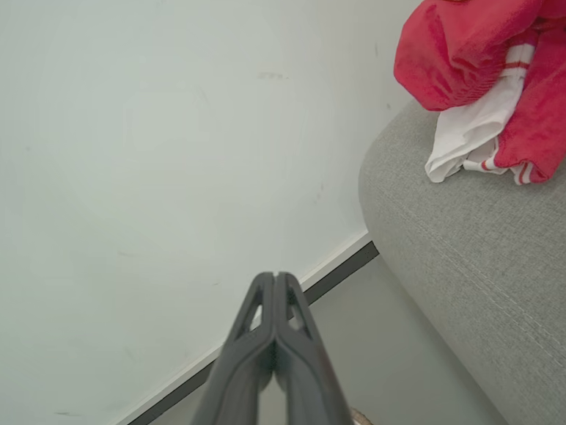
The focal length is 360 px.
> Give me the range from the camera to point column 300, row 169. In centimetres, please. No need to be exact.
About 70 cm.
> I'd like the distance from the camera to point column 34, row 340. In centimetres, please. No need to be exact.
About 75 cm.
> i need the depth for point column 317, row 86
In centimetres, please. No need to be exact.
About 64 cm.
> What's the distance from my viewpoint to point column 248, row 177, in centimetres? No need to be exact.
About 69 cm.
> Which of these is closer to the viewer: point column 276, row 147 or point column 561, row 335?
Point column 561, row 335.
> What distance is there between point column 248, row 177 and point column 561, row 335, in centimetres? No need to be exact.
About 57 cm.
